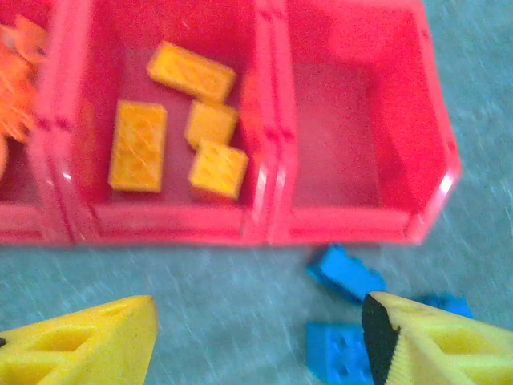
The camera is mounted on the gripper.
Would pushing the yellow plastic lego brick at [139, 135] toward the blue plastic brick at [342, 273] send it rightward in this image?
Yes.
If the photo were a map with north at the top, would the blue plastic brick at [342, 273] be north of the yellow plastic lego brick at [139, 135]?
No.
To wedge a folded napkin into the gap between the yellow plastic lego brick at [139, 135] and the blue plastic brick at [342, 273], which side of the yellow plastic lego brick at [139, 135] should it go against, from the camera's view: left or right?
Right.
In normalised coordinates running from -1 at the right edge to +1 at the left edge, is the small yellow plastic brick at [175, 67]'s horizontal coordinate positive or negative?
Positive.
